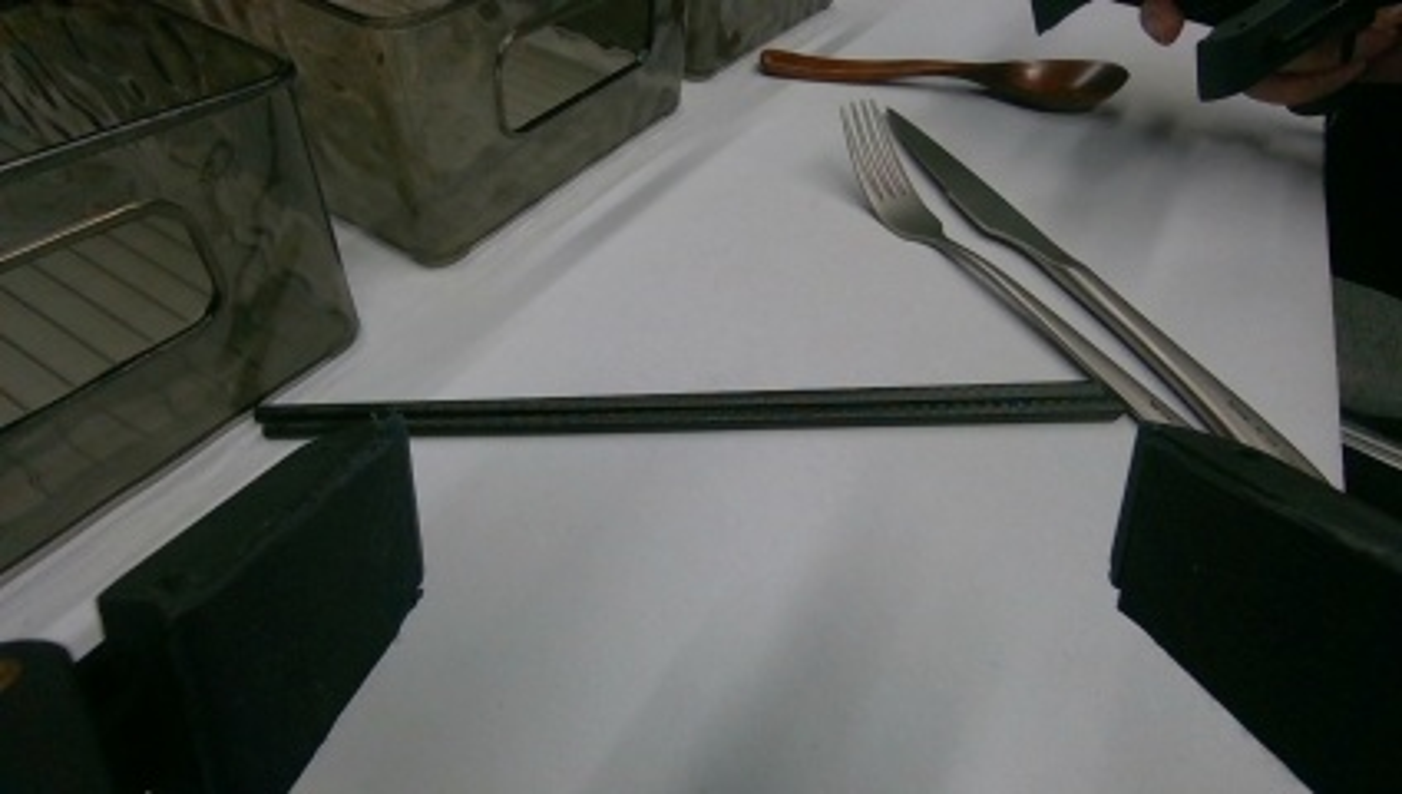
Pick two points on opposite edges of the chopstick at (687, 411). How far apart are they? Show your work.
True size ≈ 24.5 cm
Edges: (259, 422), (1119, 400)
Size in the image = √((1119 - 259)² + (422 - 400)²) = 860 px
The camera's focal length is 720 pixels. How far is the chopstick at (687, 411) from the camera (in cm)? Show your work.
Depth = focal length × true size / size in the image = 720 × 24.5 / 860 = 20.5 cm
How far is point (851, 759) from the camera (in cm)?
14.7
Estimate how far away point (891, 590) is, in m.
0.174
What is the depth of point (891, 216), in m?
0.275
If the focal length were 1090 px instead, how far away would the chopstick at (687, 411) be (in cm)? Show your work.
Depth = focal length × true size / size in the image = 1090 × 24.5 / 860 = 31.1 cm
